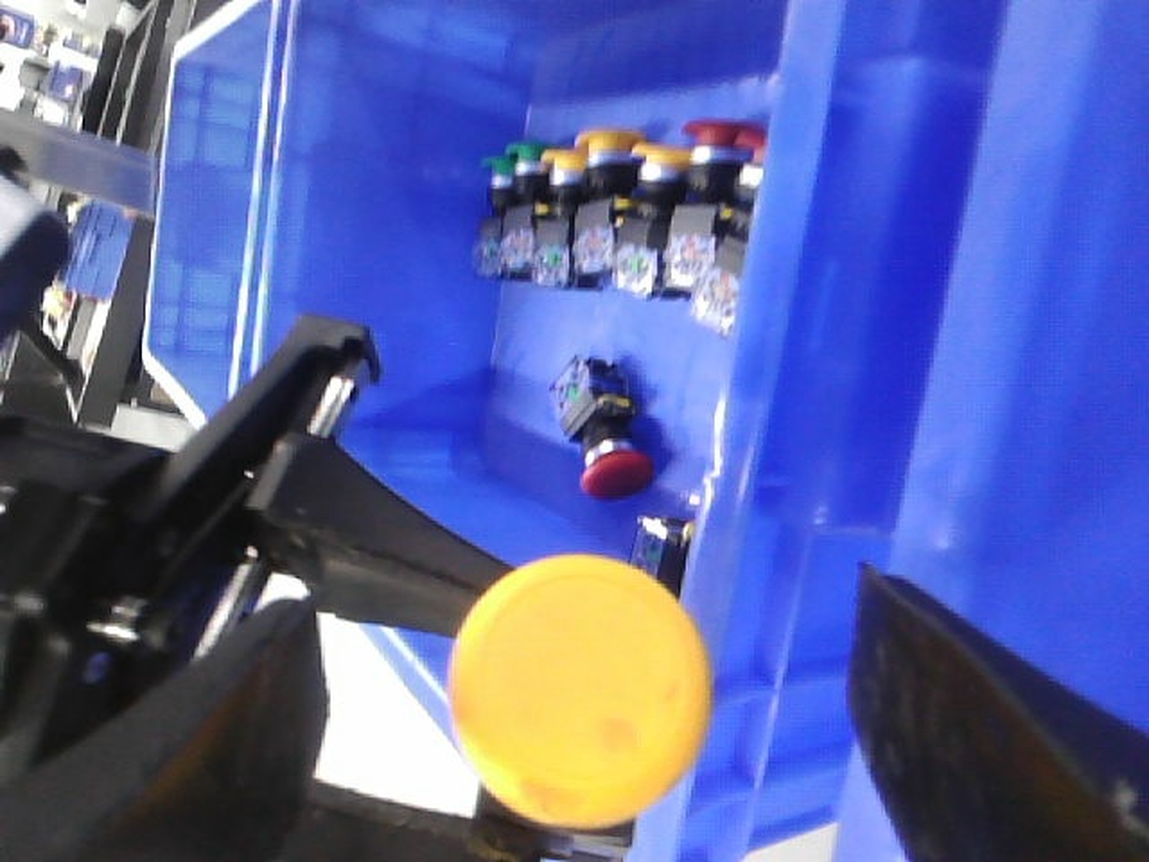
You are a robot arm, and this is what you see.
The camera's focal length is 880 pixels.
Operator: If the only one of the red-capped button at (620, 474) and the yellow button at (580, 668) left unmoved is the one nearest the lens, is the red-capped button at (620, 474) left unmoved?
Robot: no
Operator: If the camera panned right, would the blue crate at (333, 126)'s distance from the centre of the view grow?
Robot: yes
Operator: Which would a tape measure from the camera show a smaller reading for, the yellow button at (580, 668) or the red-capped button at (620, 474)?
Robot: the yellow button
